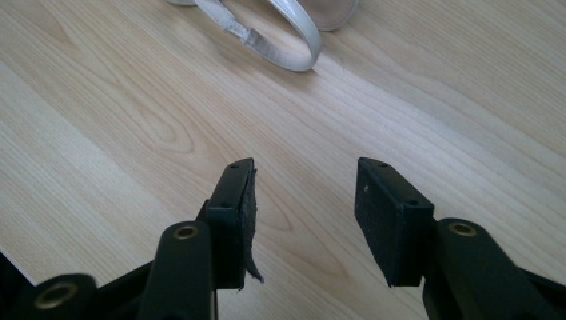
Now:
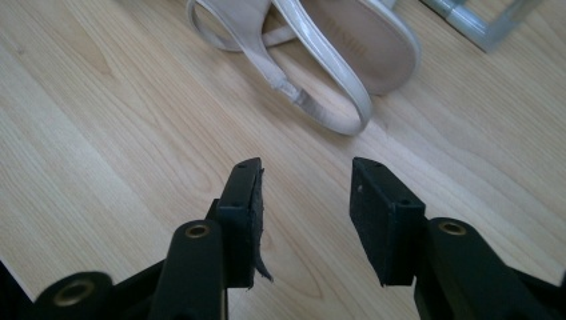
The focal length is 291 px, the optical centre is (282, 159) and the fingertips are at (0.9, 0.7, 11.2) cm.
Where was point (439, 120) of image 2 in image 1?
[393, 49]
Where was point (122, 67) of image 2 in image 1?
[79, 33]
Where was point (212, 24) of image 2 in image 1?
out of view
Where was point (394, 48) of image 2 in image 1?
out of view
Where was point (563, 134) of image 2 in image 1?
[516, 49]
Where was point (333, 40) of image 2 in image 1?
out of view
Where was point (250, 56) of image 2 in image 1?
[199, 4]
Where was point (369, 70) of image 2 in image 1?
[318, 6]
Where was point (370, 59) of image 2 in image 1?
out of view
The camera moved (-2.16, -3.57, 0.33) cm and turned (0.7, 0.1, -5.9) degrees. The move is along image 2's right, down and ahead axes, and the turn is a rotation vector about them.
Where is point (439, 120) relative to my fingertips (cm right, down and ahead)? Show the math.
In image 1: (393, 49)
Lens distortion: small
Without the rotation = (393, 49) rotated by (-0.7, -0.1, 5.9) degrees = (402, 65)
Parallax in y = 65 - 120 = -55 px
Pixels from centre = 65 - 159 = -94 px
Depth = (focal length * move down - pixels from centre * move ahead) / parallax = (291 * (-3.57) - (-94) * 0.33) / (-55) = (-1038.87 - (-31.02)) / (-55) = -1007.85 / (-55) = 18.3 cm
Right of the camera = (x - centre x) * depth / focal length = (439 - 282) * 18.3 / 291 = 9.9 cm
Down from the camera = (y - centre y) * depth / focal length = (120 - 159) * 18.3 / 291 = -2.5 cm
From the fingertips = (right, down, depth) - fingertips = (9.9, -2.5, 18.3) - (0.9, 0.7, 11.2) = (9.0, -3.2, 7.1) cm
Between the fingers? no
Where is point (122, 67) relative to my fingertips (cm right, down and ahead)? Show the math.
In image 1: (79, 33)
Lens distortion: small
Without the rotation = (79, 33) rotated by (-0.7, -0.1, 5.9) degrees = (93, 17)
Parallax in y = 17 - 67 = -50 px
Pixels from centre = 17 - 159 = -142 px
Depth = (focal length * move down - pixels from centre * move ahead) / parallax = (291 * (-3.57) - (-142) * 0.33) / (-50) = (-1038.87 - (-46.86)) / (-50) = -992.01 / (-50) = 19.8 cm
Right of the camera ~ -11.0 cm
Down from the camera ~ -6.4 cm
From the fingertips = (right, down, depth) - fingertips = (-11.0, -6.4, 19.8) - (0.9, 0.7, 11.2) = (-11.9, -7.1, 8.6) cm
Between the fingers? no
